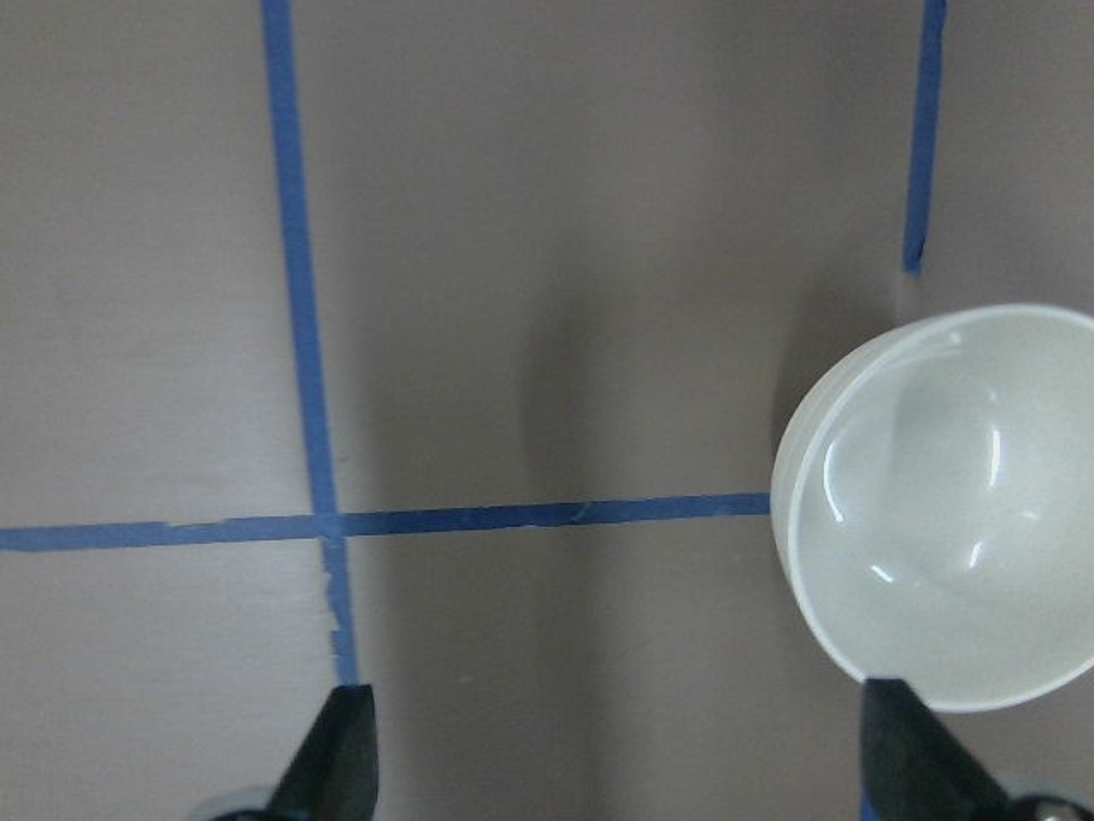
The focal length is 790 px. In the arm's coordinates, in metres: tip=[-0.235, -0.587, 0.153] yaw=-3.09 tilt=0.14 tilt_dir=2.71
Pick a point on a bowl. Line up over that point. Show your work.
Bowl: at (932, 479)
Where the gripper would land: (531, 479)
Error right in the image ≈ 0.174 m
Error up in the image ≈ -0.007 m
Image right, in the arm's axes = (cos(yaw), sin(yaw)) = (cos(-3.09), sin(-3.09)) = (-0.999, -0.052)
Image up, in the arm's axes = (-sin(yaw), cos(yaw)) = (0.052, -0.999)
Move = error right * image right + error up * image up = 0.174 * (-0.999, -0.052) + (-0.007) * (0.052, -0.999) = (-0.174, -0.002) m
Goal = tip + move = (-0.235, -0.587) + (-0.174, -0.002) = (-0.409, -0.589) m
Distance to move = sqrt((-0.174)^2 + (-0.002)^2) = 0.174 m
Lined up already (within 0.02 m)? 0.174 >= 0.02, so no
